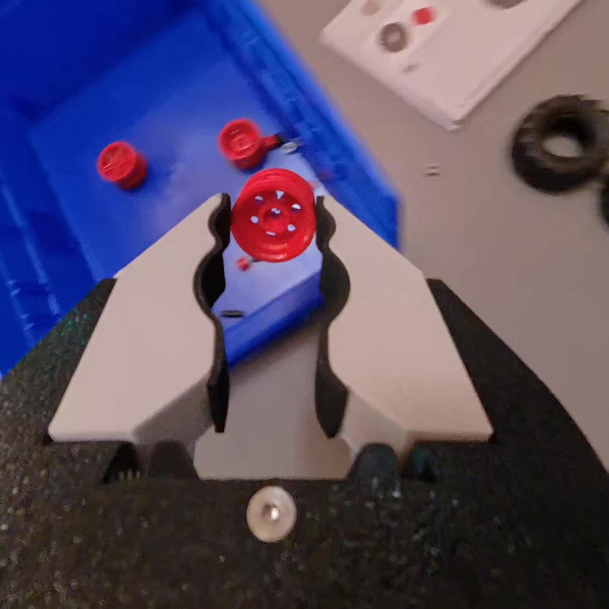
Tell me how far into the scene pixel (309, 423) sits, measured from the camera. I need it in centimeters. Approx. 27.8 centimeters.
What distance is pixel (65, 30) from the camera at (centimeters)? Approx. 26.3 centimeters.
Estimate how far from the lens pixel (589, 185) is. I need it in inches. Approx. 10.1 inches.
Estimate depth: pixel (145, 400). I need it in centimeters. Approx. 6.9 centimeters.
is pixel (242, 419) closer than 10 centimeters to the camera No.
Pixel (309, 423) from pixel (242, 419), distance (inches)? Approx. 1.8 inches.
